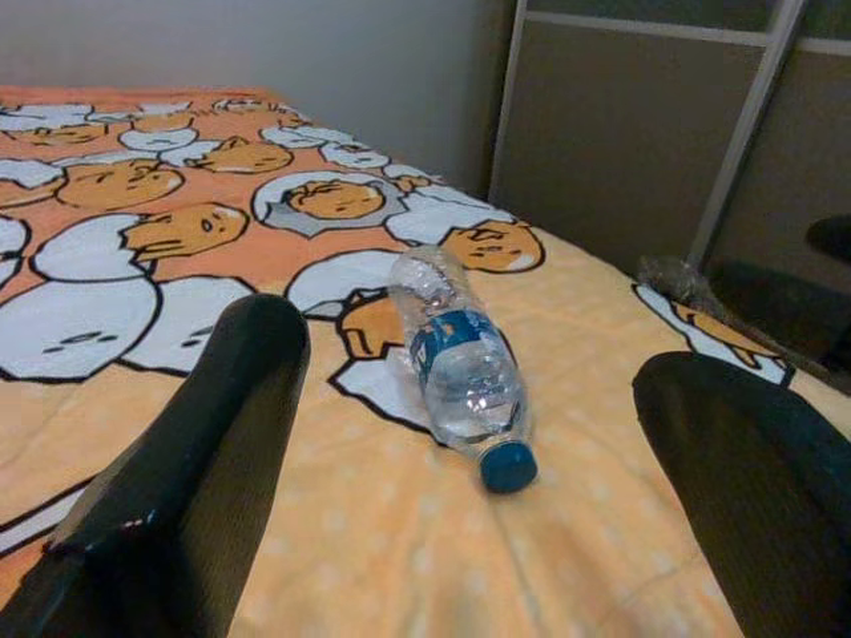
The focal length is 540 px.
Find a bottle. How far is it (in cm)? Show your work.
Location: (460, 367)
Opposite edges: (419, 383), (511, 355)
Size in pixels = sqrt((511 - 419)^2 + (383 - 355)^2) = 96 px
Physical size: about 6.1 cm
Depth = focal length * physical size / size in pixels = 540 * 6.1 / 96 = 34.3 cm
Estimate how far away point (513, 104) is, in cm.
143.4
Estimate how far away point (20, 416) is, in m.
0.309
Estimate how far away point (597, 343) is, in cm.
42.1
